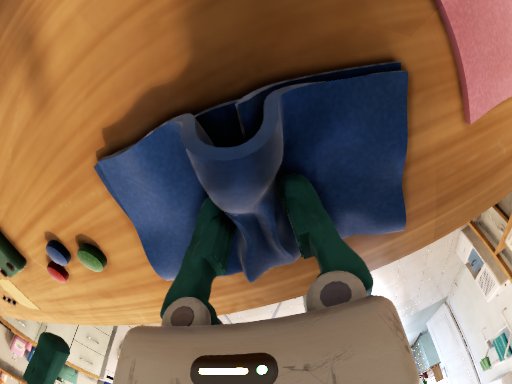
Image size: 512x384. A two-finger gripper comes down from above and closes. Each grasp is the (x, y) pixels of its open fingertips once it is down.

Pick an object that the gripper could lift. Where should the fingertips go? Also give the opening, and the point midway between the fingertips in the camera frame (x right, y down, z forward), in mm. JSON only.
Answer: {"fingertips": [[92, 272], [98, 234]], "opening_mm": 69, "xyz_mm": [-141, 56, 161]}

